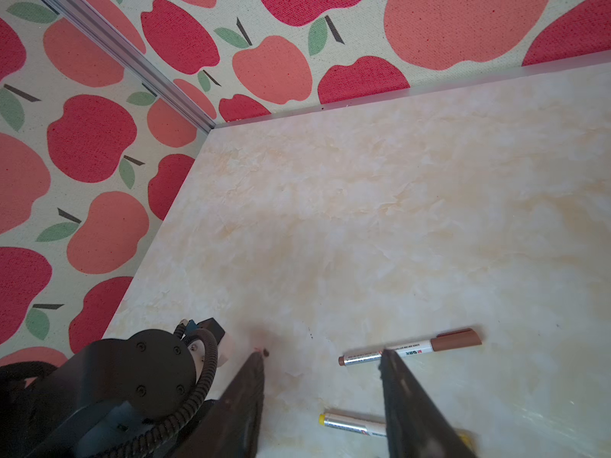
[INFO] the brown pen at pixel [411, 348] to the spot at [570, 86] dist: 32.3 centimetres
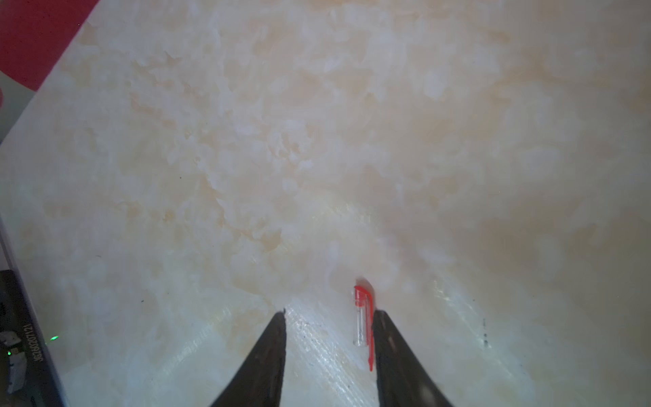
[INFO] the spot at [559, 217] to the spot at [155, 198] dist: 32.9 centimetres
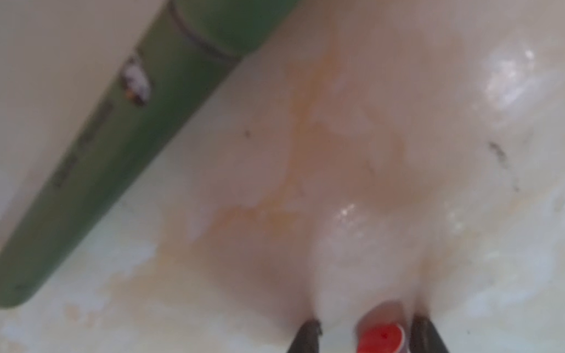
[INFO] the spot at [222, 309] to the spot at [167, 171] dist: 4.0 centimetres
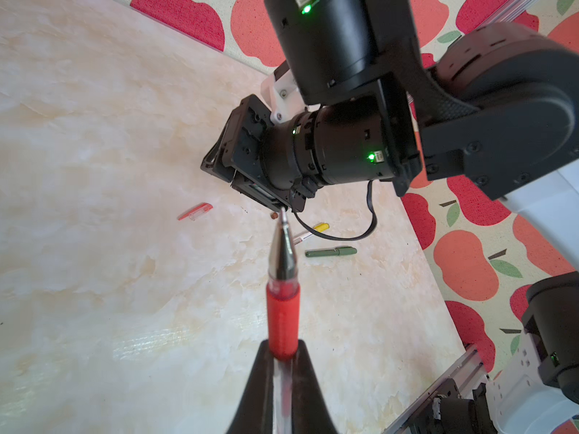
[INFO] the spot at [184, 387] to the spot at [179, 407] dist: 1.6 centimetres
